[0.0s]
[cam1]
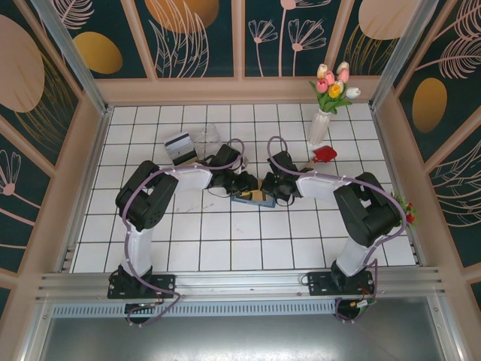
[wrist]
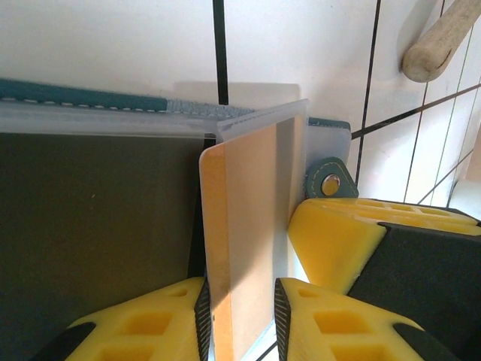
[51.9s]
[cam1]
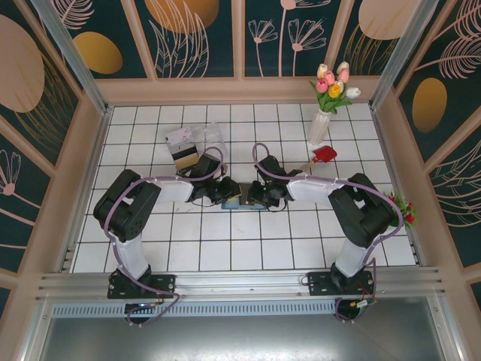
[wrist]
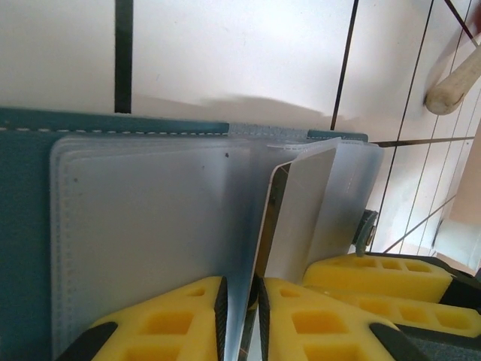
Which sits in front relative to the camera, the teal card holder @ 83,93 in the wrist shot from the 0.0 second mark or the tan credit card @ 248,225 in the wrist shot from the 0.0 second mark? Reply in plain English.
Of the two, the teal card holder @ 83,93 in the wrist shot from the 0.0 second mark and the tan credit card @ 248,225 in the wrist shot from the 0.0 second mark, the one nearest the camera is the teal card holder.
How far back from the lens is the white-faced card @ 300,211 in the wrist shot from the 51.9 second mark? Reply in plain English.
The photo places the white-faced card @ 300,211 in the wrist shot from the 51.9 second mark at a depth of 11.5 centimetres.
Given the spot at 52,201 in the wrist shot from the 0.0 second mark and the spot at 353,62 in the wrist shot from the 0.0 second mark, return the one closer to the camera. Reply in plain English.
Comparing the spot at 52,201 in the wrist shot from the 0.0 second mark and the spot at 353,62 in the wrist shot from the 0.0 second mark, the smaller distance from the camera belongs to the spot at 52,201 in the wrist shot from the 0.0 second mark.
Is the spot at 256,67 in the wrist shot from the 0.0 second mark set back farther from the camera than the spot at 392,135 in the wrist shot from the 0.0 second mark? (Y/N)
N
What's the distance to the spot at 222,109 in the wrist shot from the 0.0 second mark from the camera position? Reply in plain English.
The spot at 222,109 in the wrist shot from the 0.0 second mark has a depth from the camera of 9.1 centimetres.
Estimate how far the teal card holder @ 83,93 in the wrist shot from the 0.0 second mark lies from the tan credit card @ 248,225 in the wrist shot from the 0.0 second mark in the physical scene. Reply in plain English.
The real-world distance between the tan credit card @ 248,225 in the wrist shot from the 0.0 second mark and the teal card holder @ 83,93 in the wrist shot from the 0.0 second mark is approximately 5.8 centimetres.
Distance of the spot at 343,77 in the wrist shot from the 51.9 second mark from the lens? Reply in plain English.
The spot at 343,77 in the wrist shot from the 51.9 second mark has a depth from the camera of 13.2 centimetres.
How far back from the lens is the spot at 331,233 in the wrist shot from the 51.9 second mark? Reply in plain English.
The spot at 331,233 in the wrist shot from the 51.9 second mark has a depth from the camera of 14.1 centimetres.
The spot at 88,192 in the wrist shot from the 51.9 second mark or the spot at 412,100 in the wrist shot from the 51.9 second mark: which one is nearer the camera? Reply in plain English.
Between the spot at 88,192 in the wrist shot from the 51.9 second mark and the spot at 412,100 in the wrist shot from the 51.9 second mark, the one more in the foreground is the spot at 88,192 in the wrist shot from the 51.9 second mark.
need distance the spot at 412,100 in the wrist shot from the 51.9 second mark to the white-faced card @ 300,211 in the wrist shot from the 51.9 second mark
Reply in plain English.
The segment joining the spot at 412,100 in the wrist shot from the 51.9 second mark and the white-faced card @ 300,211 in the wrist shot from the 51.9 second mark has a length of 15.3 centimetres.
